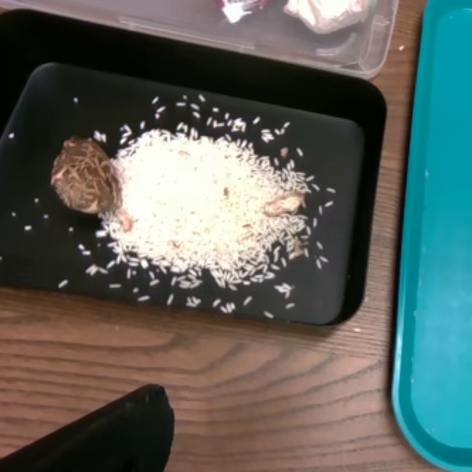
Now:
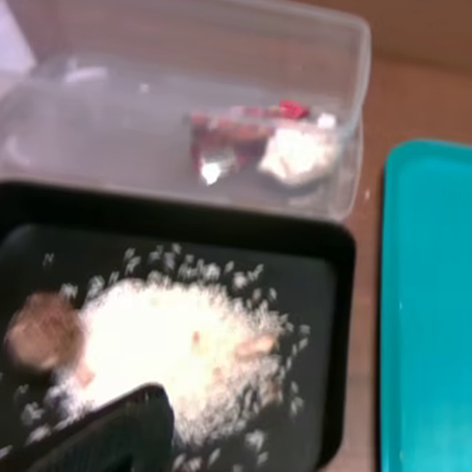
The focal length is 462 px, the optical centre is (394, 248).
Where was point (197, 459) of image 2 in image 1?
[232, 303]
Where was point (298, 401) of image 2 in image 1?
[323, 260]
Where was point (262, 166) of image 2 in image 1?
[290, 6]
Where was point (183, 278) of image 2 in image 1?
[210, 132]
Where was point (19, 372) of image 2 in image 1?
[66, 213]
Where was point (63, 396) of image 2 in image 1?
[108, 238]
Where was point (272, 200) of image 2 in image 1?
[300, 49]
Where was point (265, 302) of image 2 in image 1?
[292, 162]
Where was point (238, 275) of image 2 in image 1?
[265, 132]
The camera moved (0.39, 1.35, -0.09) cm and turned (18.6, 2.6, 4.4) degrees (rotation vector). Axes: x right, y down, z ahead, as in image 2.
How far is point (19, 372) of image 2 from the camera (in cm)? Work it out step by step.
Match in image 1: (66, 213)
Lens distortion: too large to triangulate
Depth by eye ≈ 28.2 cm
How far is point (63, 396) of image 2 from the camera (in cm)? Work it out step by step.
Match in image 1: (108, 238)
Lens distortion: too large to triangulate
Depth by eye ≈ 27.9 cm
